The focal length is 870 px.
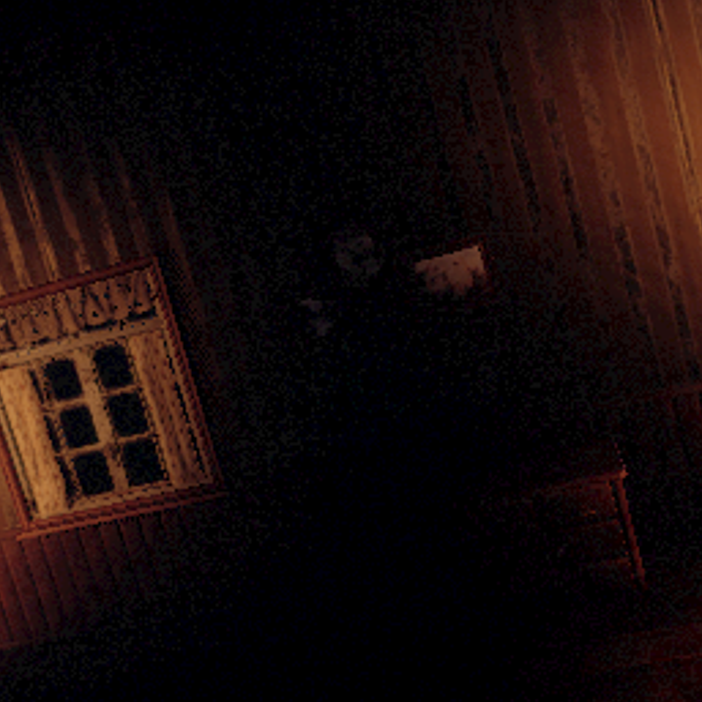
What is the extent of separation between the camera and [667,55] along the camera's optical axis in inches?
192

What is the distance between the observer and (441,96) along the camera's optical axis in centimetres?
513

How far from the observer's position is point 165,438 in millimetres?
5823

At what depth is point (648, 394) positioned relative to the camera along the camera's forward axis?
5.26 m

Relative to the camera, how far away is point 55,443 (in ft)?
68.2

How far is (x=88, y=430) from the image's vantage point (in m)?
21.3

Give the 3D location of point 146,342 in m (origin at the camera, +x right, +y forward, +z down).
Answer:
(-1.35, 5.73, -0.07)

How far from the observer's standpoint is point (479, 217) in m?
5.23

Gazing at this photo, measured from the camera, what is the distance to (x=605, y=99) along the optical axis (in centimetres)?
498

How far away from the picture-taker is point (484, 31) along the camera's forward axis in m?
5.01
